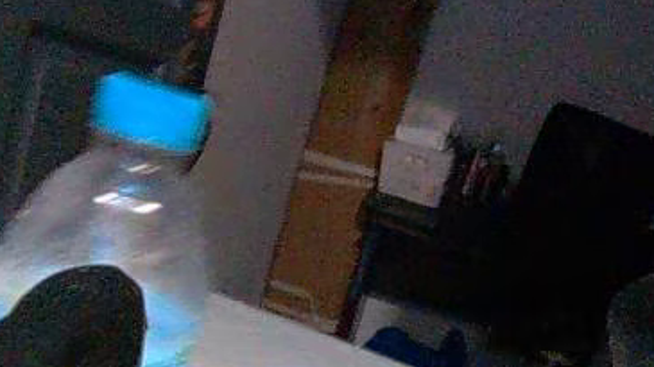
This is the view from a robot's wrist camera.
<question>real length of the blue cap at column 146, row 111?
(1) 6.3 cm
(2) 3.5 cm</question>
<answer>(2)</answer>
<question>Before I pick it up, is the blue cap at column 146, row 111 wider than 0.81 cm?
(1) Yes
(2) No</question>
<answer>(1)</answer>
<question>What is the depth value of the blue cap at column 146, row 111?
(1) 13.7 cm
(2) 22.0 cm</question>
<answer>(2)</answer>
